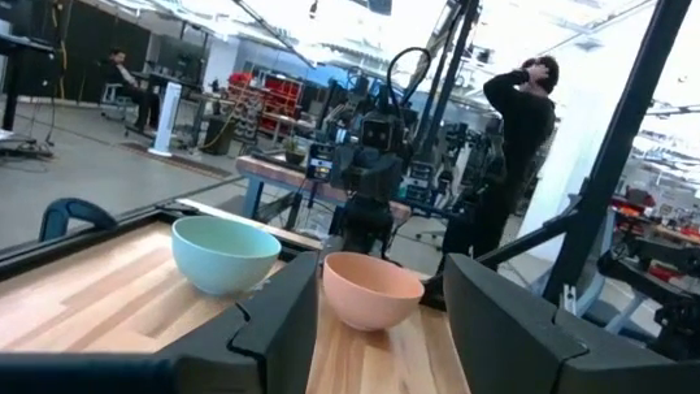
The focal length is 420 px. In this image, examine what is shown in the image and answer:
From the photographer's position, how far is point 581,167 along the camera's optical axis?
12.855 feet

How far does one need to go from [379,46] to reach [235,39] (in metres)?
1.734

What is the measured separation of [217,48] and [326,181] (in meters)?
5.035

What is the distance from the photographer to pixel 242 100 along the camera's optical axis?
199.36 inches

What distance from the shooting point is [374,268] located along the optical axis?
67.8 cm

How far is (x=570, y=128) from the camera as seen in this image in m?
4.132

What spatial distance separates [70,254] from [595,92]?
4533 mm

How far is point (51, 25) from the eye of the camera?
363.3 cm

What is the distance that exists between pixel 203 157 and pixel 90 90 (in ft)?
4.688

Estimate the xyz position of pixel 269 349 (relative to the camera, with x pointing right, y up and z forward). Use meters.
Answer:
(-0.013, -0.024, 0.065)

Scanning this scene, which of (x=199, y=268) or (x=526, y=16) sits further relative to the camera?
(x=526, y=16)

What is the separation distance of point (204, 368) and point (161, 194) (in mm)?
4185

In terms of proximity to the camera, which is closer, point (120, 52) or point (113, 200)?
point (113, 200)

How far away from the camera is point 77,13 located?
452.6 cm

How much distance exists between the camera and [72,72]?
15.039ft

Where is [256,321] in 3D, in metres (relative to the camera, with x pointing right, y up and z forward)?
(-0.016, -0.021, 0.070)

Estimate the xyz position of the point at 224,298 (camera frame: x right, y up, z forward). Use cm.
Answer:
(-17.1, -13.7, 56.8)

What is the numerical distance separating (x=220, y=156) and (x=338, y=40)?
6.775 feet

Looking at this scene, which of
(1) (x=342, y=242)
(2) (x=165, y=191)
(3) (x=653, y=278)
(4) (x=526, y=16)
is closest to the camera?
(1) (x=342, y=242)

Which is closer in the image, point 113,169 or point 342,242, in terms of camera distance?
point 342,242

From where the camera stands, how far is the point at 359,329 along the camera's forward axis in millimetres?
590

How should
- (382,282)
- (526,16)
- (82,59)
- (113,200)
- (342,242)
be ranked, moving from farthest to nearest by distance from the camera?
1. (82,59)
2. (526,16)
3. (113,200)
4. (342,242)
5. (382,282)

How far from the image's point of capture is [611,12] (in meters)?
3.996
